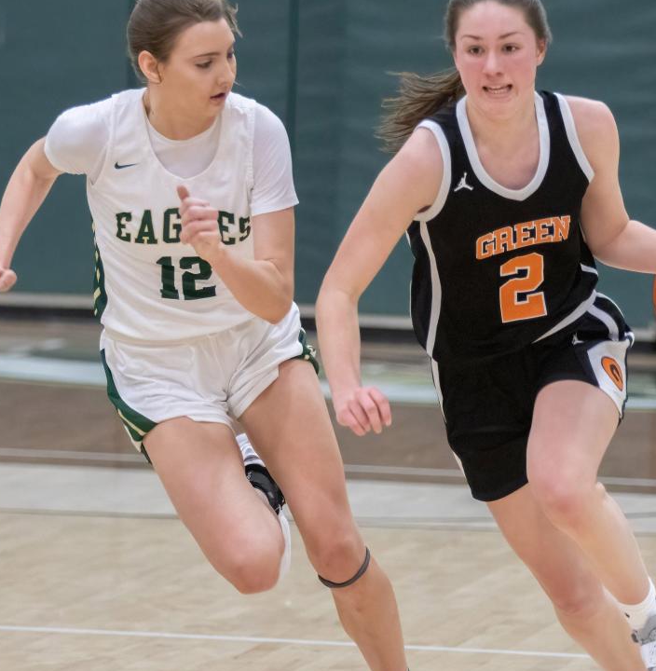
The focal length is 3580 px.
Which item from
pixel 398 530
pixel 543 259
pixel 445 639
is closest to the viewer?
pixel 543 259

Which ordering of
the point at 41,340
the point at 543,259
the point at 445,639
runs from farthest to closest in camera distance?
the point at 41,340, the point at 445,639, the point at 543,259

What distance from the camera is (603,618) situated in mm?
7656

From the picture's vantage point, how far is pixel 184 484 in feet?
25.3

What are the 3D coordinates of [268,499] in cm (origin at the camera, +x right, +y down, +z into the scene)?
(-13, 37, 799)

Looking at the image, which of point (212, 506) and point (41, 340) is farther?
point (41, 340)

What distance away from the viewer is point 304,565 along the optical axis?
40.3 feet

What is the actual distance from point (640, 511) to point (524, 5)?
704 cm

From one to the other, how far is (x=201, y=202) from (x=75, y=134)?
857mm

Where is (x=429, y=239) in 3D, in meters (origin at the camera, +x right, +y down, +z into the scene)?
(0.22, -0.20, 7.61)

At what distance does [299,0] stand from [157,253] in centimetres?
2035

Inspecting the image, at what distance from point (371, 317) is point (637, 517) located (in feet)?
46.1

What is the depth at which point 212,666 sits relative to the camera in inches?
380

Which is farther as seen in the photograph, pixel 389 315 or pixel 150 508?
pixel 389 315

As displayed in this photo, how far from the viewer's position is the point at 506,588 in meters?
11.7

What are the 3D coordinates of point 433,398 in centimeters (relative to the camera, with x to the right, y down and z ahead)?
(63, 38, 2134)

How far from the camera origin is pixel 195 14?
7723 mm

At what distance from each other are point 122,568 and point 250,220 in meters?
4.15

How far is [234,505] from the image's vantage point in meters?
7.66

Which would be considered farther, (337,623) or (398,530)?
(398,530)

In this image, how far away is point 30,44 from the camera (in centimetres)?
2868

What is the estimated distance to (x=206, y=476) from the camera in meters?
7.73

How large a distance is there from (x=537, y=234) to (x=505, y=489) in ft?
1.81
